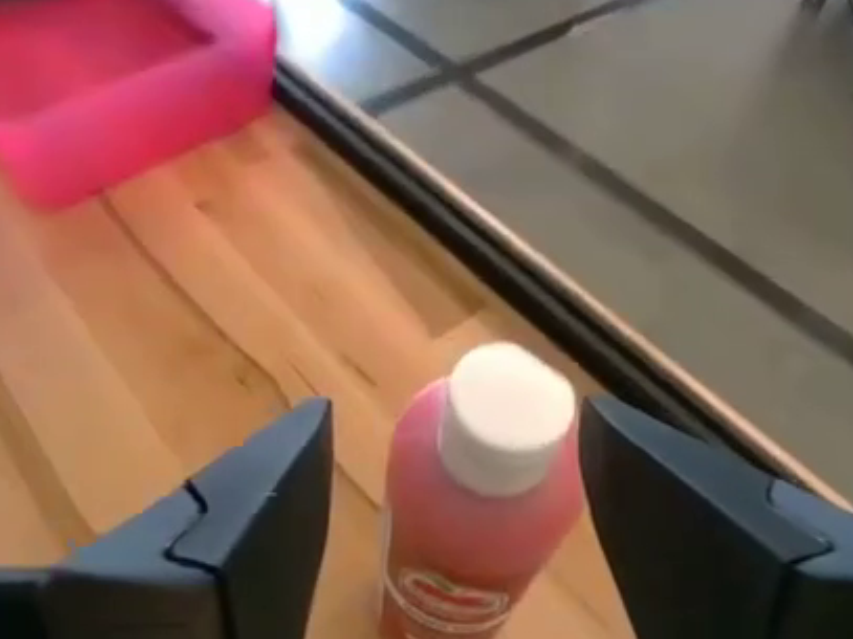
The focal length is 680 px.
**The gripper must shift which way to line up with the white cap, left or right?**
right

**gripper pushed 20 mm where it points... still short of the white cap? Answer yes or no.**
yes

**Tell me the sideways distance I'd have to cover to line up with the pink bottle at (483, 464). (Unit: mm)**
6 mm right

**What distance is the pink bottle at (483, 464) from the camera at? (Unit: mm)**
roughly 144 mm

